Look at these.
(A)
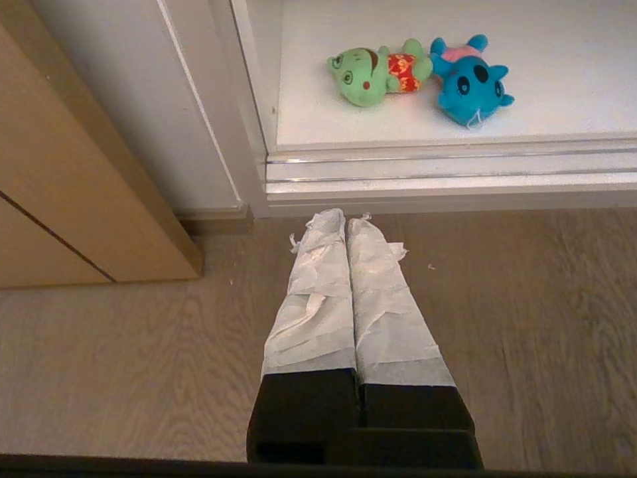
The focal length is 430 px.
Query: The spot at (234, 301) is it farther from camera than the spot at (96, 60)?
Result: Yes.
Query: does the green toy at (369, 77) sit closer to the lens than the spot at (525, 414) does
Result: No.
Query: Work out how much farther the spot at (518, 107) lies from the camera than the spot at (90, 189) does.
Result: About 340 millimetres.
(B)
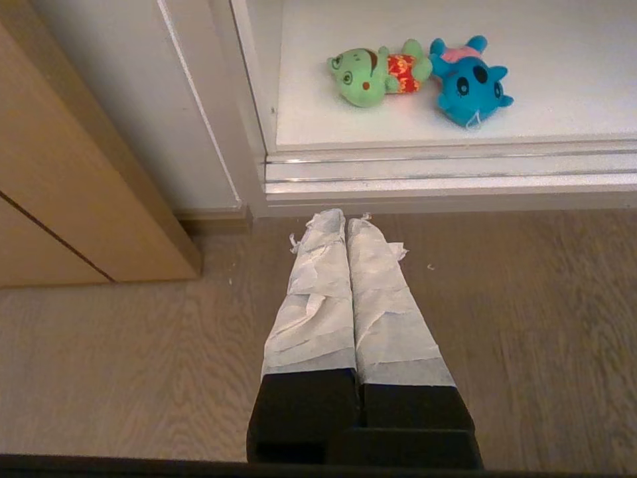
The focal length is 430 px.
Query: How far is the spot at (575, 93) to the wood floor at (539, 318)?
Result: About 452 millimetres.
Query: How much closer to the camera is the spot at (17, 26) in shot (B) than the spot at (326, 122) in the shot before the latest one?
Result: 523 millimetres.
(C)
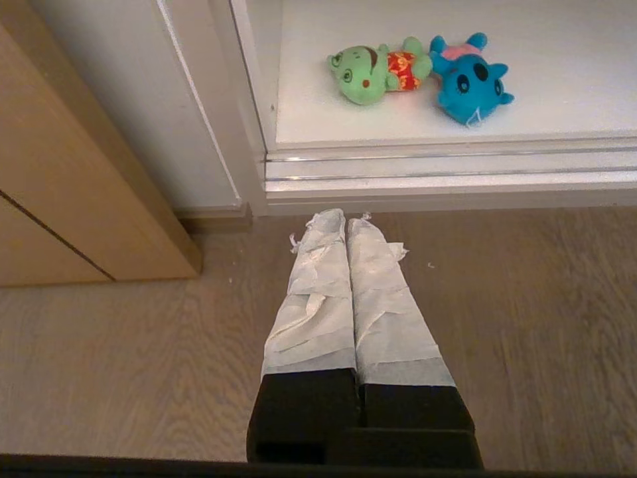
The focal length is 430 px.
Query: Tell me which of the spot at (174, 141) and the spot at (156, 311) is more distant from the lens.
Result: The spot at (156, 311).
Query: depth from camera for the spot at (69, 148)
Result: About 437 millimetres.
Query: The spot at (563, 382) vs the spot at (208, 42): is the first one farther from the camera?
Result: Yes.
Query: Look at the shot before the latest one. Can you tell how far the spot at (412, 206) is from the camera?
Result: About 830 millimetres.
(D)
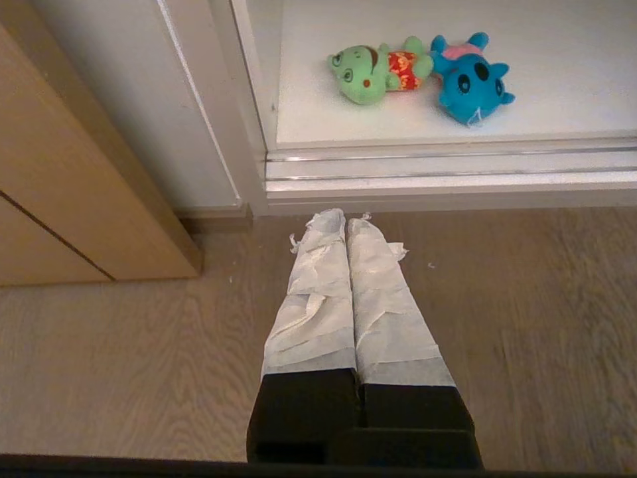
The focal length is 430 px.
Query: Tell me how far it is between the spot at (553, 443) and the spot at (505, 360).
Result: About 133 millimetres.
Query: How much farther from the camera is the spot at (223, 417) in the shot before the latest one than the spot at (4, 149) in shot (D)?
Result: 255 millimetres.
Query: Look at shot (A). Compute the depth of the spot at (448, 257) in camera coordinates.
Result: About 800 millimetres.
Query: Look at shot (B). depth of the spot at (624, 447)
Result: About 654 millimetres.
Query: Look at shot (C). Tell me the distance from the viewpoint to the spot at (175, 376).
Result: About 719 millimetres.
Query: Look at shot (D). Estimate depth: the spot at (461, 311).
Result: About 752 millimetres.
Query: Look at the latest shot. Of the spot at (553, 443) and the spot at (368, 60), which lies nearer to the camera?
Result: The spot at (553, 443).
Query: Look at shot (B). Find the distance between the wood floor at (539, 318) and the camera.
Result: About 745 millimetres.
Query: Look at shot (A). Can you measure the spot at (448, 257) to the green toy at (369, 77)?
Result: About 358 millimetres.
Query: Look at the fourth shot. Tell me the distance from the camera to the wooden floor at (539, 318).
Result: About 742 millimetres.
